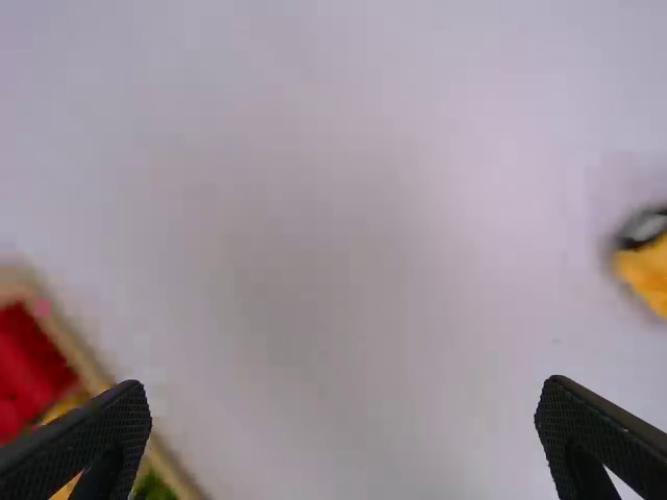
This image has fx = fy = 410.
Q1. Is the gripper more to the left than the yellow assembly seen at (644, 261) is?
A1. Yes.

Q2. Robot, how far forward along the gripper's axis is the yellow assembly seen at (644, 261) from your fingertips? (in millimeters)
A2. 93 mm.

